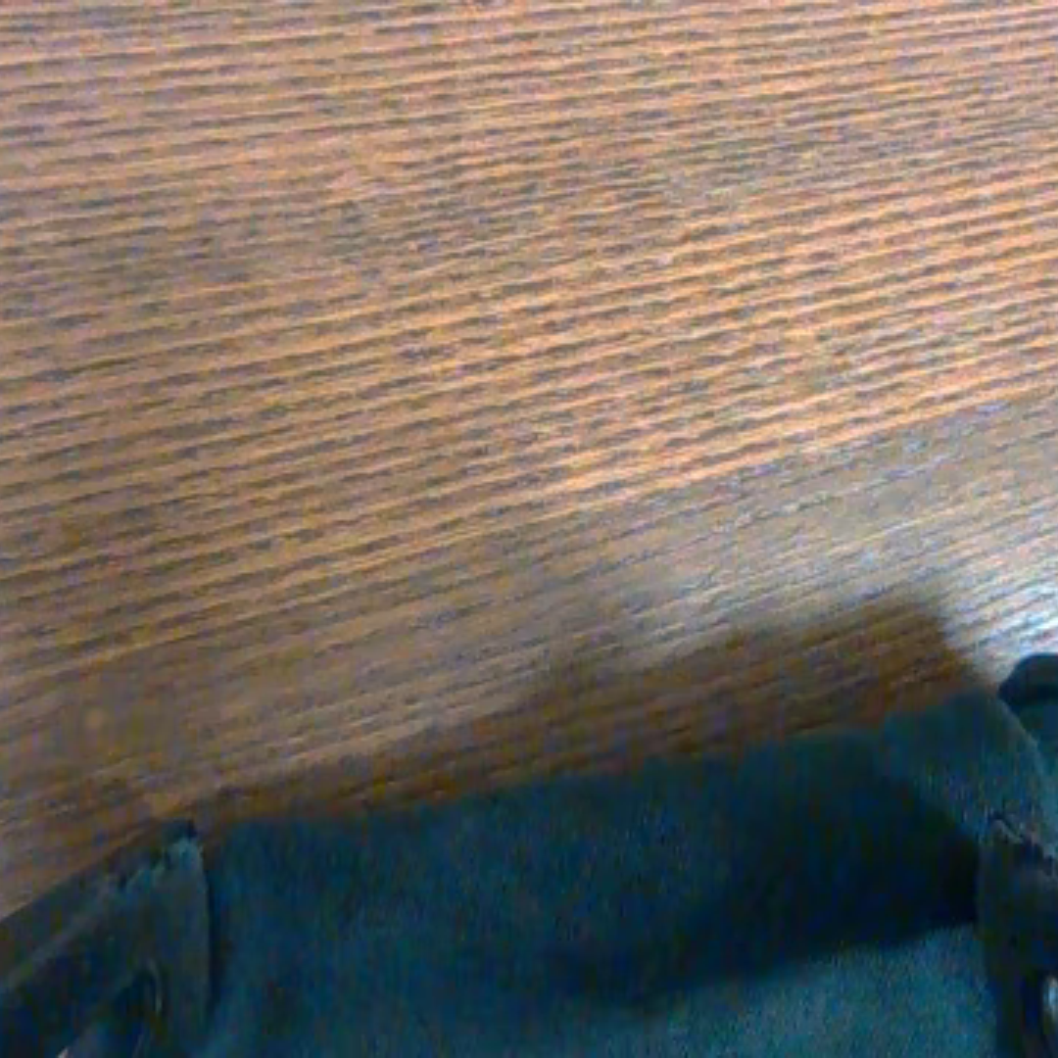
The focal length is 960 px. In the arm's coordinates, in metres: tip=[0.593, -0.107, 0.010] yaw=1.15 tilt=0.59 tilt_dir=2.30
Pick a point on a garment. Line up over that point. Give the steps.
Garment: at (703, 906)
Spot straight below the gripper: (576, 855)
Error right in the image: about 0.013 m
Error up in the image: about -0.005 m
Image right, in the arm's axes = (cos(yaw), sin(yaw)) = (cos(1.15), sin(1.15)) = (0.408, 0.913)
Image up, in the arm's axes = (-sin(yaw), cos(yaw)) = (-0.913, 0.408)
Move = error right * image right + error up * image up = 0.013 * (0.408, 0.913) + (-0.005) * (-0.913, 0.408) = (0.010, 0.010) m
Goal = tip + move = (0.593, -0.107) + (0.010, 0.010) = (0.603, -0.097) m
Distance to move = sqrt(0.010^2 + 0.010^2) = 0.014 m
Lined up to begin with (within 0.02 m)? 0.014 < 0.02, so yes
